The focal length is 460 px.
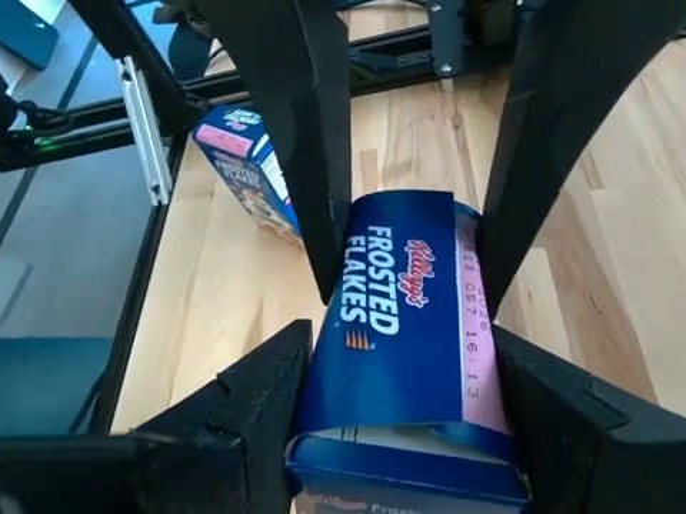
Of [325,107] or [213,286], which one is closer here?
[325,107]

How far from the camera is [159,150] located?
0.512m

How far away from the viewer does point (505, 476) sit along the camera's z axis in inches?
3.03

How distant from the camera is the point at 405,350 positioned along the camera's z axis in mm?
86

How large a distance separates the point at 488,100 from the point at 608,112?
410mm

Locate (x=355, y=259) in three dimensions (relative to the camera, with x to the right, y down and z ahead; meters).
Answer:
(0.003, 0.000, 0.103)

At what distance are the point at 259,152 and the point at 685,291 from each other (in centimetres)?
31.3

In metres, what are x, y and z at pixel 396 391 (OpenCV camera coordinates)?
(0.009, 0.023, 0.080)

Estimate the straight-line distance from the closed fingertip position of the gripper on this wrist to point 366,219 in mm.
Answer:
29

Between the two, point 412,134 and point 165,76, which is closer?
point 412,134

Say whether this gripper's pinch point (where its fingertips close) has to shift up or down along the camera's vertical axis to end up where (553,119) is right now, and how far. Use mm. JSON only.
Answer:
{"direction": "up", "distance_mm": 45}

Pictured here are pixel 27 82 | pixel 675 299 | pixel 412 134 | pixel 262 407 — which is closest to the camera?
pixel 262 407

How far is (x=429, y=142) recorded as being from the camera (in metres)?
0.454

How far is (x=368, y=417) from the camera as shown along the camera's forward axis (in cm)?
7.8

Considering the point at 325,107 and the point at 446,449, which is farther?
the point at 325,107

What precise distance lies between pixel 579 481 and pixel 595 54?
0.225 ft

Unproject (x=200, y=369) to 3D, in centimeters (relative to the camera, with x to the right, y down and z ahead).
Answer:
(-11.9, 9.4, 39.1)

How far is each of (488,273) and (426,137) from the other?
37.6 cm

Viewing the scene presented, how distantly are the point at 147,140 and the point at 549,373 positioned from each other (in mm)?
512

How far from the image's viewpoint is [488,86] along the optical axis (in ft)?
1.549

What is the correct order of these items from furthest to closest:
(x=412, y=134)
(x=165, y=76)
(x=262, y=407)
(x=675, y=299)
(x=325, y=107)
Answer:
(x=165, y=76), (x=412, y=134), (x=675, y=299), (x=325, y=107), (x=262, y=407)

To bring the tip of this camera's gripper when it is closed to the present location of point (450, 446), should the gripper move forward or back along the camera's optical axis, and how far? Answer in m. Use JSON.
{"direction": "back", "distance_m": 0.031}

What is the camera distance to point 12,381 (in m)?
0.640

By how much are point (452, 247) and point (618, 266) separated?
0.973 ft

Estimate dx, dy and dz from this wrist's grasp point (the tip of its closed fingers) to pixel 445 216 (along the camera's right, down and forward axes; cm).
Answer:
(1.1, -2.9, 0.2)

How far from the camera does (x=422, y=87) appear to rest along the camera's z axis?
498 millimetres

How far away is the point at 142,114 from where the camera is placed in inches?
19.56
